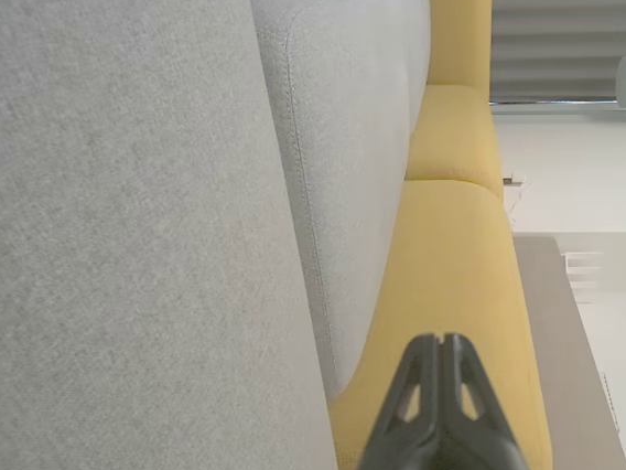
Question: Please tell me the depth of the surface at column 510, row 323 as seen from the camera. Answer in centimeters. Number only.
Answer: 104.8

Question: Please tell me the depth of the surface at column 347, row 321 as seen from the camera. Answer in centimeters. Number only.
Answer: 78.0

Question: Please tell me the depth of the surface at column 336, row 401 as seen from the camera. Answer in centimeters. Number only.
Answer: 88.9

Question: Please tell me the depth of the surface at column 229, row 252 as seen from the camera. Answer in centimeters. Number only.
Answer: 31.3

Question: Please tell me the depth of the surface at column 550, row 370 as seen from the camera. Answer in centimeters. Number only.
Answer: 130.0

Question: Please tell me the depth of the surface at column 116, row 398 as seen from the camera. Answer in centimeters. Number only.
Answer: 21.4

